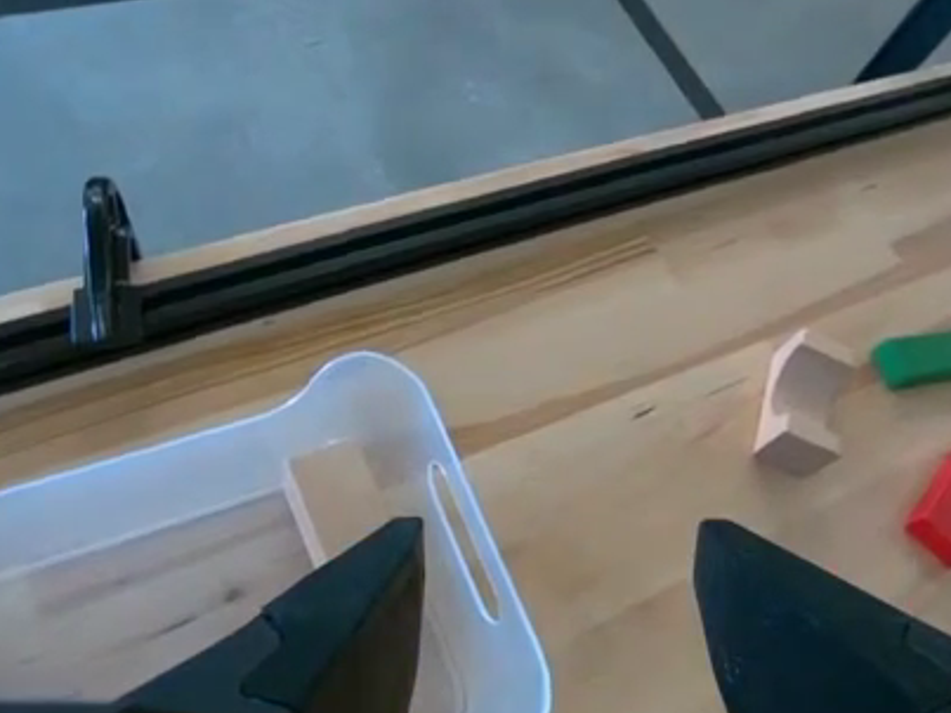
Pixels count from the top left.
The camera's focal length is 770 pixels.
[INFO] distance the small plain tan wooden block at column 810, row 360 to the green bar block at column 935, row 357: 87 millimeters
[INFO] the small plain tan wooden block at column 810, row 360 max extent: 67 millimeters
